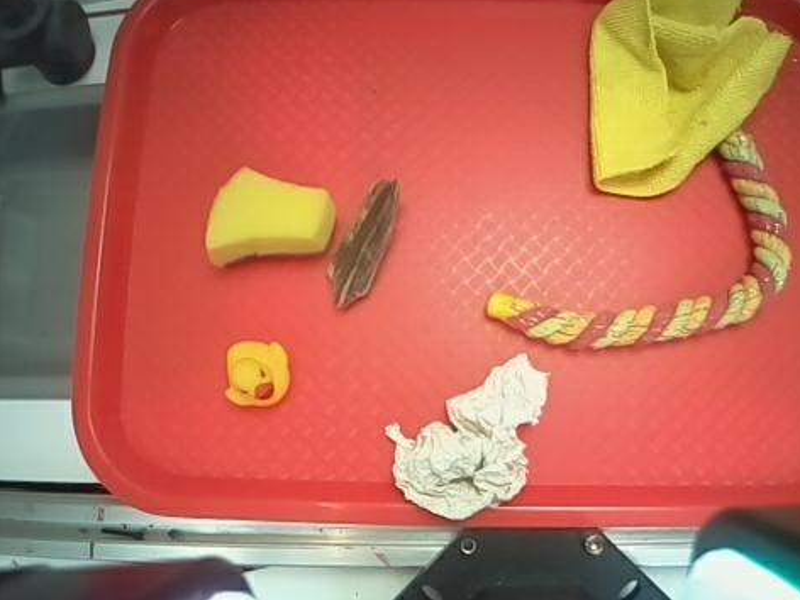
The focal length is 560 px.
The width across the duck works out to 30 mm.
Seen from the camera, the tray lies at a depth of 296 mm.
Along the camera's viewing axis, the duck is 274 mm out.
